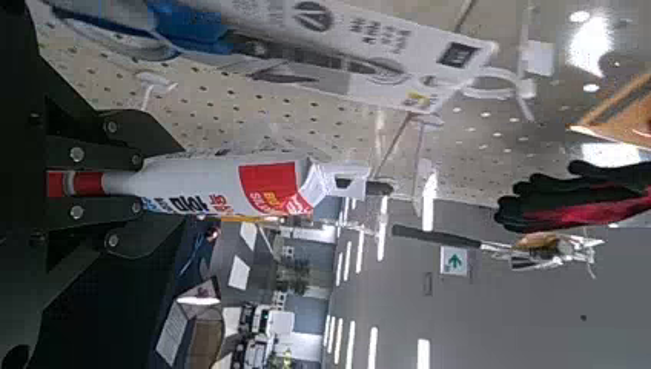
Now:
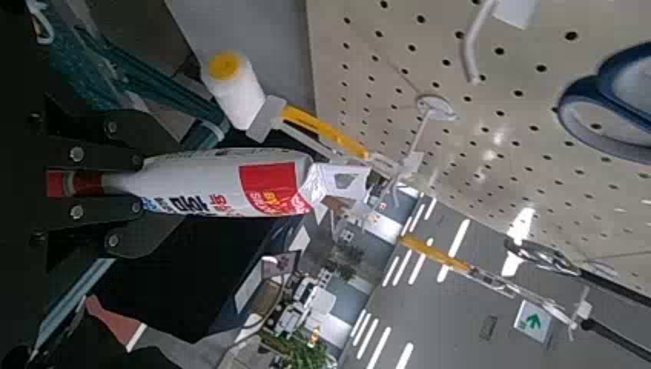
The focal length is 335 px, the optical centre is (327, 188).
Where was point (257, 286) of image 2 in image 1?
[184, 330]
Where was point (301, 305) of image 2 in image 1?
[264, 335]
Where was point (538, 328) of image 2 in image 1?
[459, 265]
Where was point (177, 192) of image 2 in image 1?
on the gripper
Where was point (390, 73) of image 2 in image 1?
[98, 63]
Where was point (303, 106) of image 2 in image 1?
hidden
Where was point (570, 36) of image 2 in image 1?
out of view
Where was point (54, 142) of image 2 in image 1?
on the gripper
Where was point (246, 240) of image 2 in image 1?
[154, 288]
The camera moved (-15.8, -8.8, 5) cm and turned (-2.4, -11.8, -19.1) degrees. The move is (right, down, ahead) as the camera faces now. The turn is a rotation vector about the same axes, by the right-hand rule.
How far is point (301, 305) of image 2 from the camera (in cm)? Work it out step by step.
Match in image 1: (264, 335)
Lens distortion: small
With the camera's turn undone = (264, 335) rotated by (2.4, 11.8, 19.1) degrees = (293, 299)
Parallax in x = 293 − 301 = -8 px, too small to triangulate
Depth by eye ≈ 735.8 cm
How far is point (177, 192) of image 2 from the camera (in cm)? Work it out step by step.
Match in image 1: it moves with the camera, so can't triangulate
Depth by eye ≈ 10.8 cm
